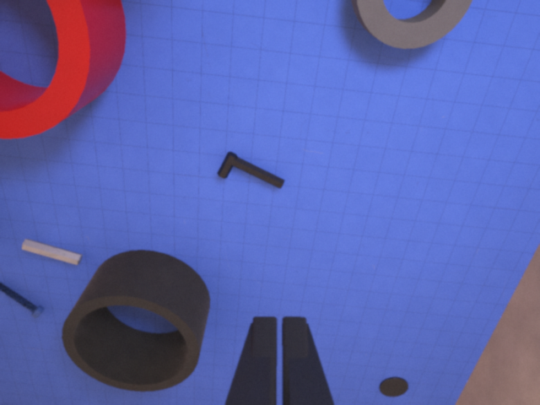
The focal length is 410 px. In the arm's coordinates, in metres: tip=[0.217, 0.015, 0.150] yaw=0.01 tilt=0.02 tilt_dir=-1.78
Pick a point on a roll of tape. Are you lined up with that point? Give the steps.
Roll of tape: at (77, 71)
Spot straight below the gripper: (280, 106)
Gap right in the image ~ -0.093 m
Gap up in the image ~ 0.030 m
Image right, in the arm's axes = (cos(yaw), sin(yaw)) = (cos(0.01), sin(0.01)) = (1.000, 0.010)
Image up, in the arm's axes = (-sin(yaw), cos(yaw)) = (-0.010, 1.000)
Move = gap right * image right + gap up * image up = -0.093 * (1.000, 0.010) + 0.030 * (-0.010, 1.000) = (-0.093, 0.029) m
New position = tip + move = (0.217, 0.015) + (-0.093, 0.029) = (0.124, 0.044) m
Length of the move = sqrt((-0.093)**2 + 0.029**2) = 0.097 m
Lined up (within 0.02 m)? 0.097 >= 0.02, so no
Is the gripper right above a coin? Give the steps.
Coin: at (393, 386)
Spot straight below the gripper: (280, 106)
Gap right in the image ~ 0.099 m
Gap up in the image ~ -0.247 m
Image right, in the arm's axes = (cos(yaw), sin(yaw)) = (cos(0.01), sin(0.01)) = (1.000, 0.010)
Image up, in the arm's axes = (-sin(yaw), cos(yaw)) = (-0.010, 1.000)
Move = gap right * image right + gap up * image up = 0.099 * (1.000, 0.010) + (-0.247) * (-0.010, 1.000) = (0.101, -0.246) m
New position = tip + move = (0.217, 0.015) + (0.101, -0.246) = (0.318, -0.231) m
Length of the move = sqrt(0.101**2 + (-0.246)**2) = 0.266 m
Lined up (within 0.02 m)? 0.266 >= 0.02, so no
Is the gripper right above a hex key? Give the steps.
Hex key: at (249, 169)
Spot straight below the gripper: (280, 106)
Gap right in the image ~ -0.019 m
Gap up in the image ~ -0.038 m
Image right, in the arm's axes = (cos(yaw), sin(yaw)) = (cos(0.01), sin(0.01)) = (1.000, 0.010)
Image up, in the arm's axes = (-sin(yaw), cos(yaw)) = (-0.010, 1.000)
Move = gap right * image right + gap up * image up = -0.019 * (1.000, 0.010) + (-0.038) * (-0.010, 1.000) = (-0.019, -0.038) m
New position = tip + move = (0.217, 0.015) + (-0.019, -0.038) = (0.198, -0.023) m
Length of the move = sqrt((-0.019)**2 + (-0.038)**2) = 0.042 m
Lined up (within 0.02 m)? 0.042 >= 0.02, so no
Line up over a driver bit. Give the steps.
Driver bit: at (51, 251)
Spot straight below the gripper: (280, 106)
Gap right in the image ~ -0.161 m
Gap up in the image ~ -0.101 m
Image right, in the arm's axes = (cos(yaw), sin(yaw)) = (cos(0.01), sin(0.01)) = (1.000, 0.010)
Image up, in the arm's axes = (-sin(yaw), cos(yaw)) = (-0.010, 1.000)
Move = gap right * image right + gap up * image up = -0.161 * (1.000, 0.010) + (-0.101) * (-0.010, 1.000) = (-0.160, -0.103) m
New position = tip + move = (0.217, 0.015) + (-0.160, -0.103) = (0.057, -0.088) m
Length of the move = sqrt((-0.160)**2 + (-0.103)**2) = 0.190 m
Already lined up (within 0.02 m)? 0.190 >= 0.02, so no
